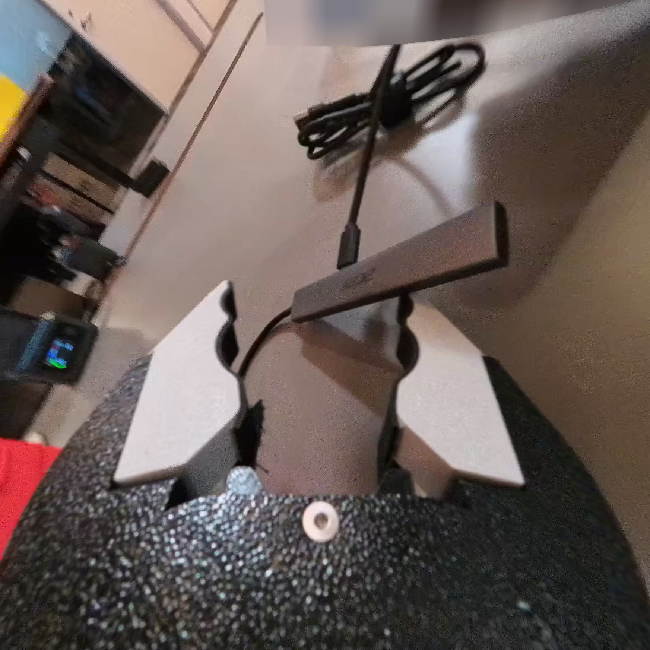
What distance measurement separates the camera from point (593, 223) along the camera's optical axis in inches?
4.94

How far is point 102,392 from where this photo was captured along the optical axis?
1.004 ft

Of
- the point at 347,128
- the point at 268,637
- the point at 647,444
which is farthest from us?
the point at 347,128

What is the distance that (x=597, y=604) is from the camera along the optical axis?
48mm

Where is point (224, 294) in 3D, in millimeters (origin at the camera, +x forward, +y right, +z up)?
(117, -40, 12)

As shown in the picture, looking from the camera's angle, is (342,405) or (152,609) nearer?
(152,609)

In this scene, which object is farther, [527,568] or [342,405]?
[342,405]

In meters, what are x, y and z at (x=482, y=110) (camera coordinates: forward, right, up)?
(0.172, 0.091, 0.126)

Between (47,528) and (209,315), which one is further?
(209,315)

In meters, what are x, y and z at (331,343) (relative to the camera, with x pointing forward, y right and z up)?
(0.176, 0.003, -0.010)

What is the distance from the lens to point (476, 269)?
0.090 m

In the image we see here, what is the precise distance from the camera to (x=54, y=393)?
0.372 metres

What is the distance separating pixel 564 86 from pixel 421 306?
0.483 ft

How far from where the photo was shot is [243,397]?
7.6 cm

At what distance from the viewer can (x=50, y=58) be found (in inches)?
101.16

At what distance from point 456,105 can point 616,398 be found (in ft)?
0.595

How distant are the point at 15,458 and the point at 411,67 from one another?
32.7cm

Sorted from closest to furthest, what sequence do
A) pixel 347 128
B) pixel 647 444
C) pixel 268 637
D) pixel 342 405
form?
pixel 268 637 < pixel 647 444 < pixel 342 405 < pixel 347 128

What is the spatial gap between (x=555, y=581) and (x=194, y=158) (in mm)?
501

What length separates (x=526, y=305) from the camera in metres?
0.129

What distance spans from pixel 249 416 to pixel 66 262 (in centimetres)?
38.9

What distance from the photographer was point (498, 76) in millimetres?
175

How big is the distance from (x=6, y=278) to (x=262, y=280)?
69.67 inches
